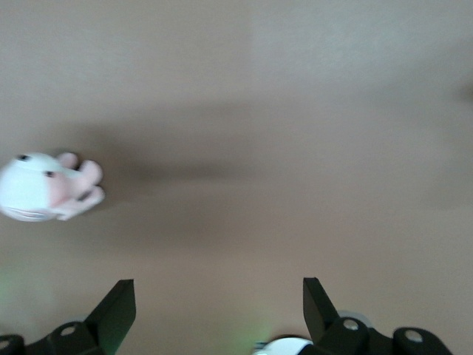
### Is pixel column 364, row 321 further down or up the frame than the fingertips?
down

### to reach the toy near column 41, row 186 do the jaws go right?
no

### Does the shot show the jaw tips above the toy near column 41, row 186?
no

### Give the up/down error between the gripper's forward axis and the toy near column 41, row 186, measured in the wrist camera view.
up: 0.5 in

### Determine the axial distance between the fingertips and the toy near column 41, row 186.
11.4 in

